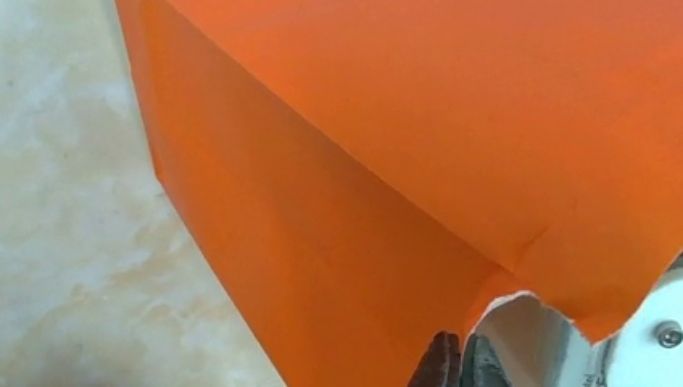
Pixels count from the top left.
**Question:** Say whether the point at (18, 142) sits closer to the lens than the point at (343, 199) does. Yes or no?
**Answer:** no

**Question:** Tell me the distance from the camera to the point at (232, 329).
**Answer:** 36.3 cm

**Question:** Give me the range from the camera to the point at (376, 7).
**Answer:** 23.5 cm

